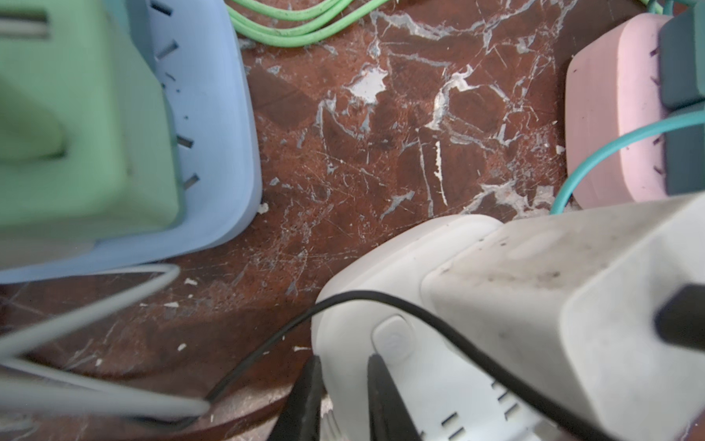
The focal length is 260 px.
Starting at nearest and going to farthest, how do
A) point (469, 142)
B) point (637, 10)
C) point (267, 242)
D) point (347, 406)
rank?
1. point (347, 406)
2. point (267, 242)
3. point (469, 142)
4. point (637, 10)

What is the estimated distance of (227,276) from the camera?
0.12 m

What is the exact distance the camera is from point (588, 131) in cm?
14.4

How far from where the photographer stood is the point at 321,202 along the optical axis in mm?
127

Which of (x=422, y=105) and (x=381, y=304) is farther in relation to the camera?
(x=422, y=105)

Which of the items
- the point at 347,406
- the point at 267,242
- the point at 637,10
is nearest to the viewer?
the point at 347,406

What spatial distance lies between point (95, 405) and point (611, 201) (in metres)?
0.25

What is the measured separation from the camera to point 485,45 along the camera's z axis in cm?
15.1

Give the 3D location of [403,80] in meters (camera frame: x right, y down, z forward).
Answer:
(0.027, -0.068, 0.139)

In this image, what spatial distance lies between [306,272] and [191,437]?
0.263ft

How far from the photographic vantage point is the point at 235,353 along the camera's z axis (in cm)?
11.6

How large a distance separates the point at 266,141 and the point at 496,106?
12.6 centimetres

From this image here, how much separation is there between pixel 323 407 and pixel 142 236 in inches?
3.65

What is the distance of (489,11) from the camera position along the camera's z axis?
152mm

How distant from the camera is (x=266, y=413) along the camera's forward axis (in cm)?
11.8

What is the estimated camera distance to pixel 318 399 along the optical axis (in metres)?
0.08

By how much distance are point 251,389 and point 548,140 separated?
0.657 ft

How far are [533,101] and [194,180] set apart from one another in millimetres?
180

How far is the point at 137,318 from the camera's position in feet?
0.35

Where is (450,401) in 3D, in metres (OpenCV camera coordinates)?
(0.038, 0.065, 0.103)

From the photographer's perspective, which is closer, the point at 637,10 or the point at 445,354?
the point at 445,354

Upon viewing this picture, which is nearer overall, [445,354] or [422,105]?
[445,354]

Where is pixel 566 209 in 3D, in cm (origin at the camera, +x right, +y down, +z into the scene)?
(12.5, -0.6, 15.9)
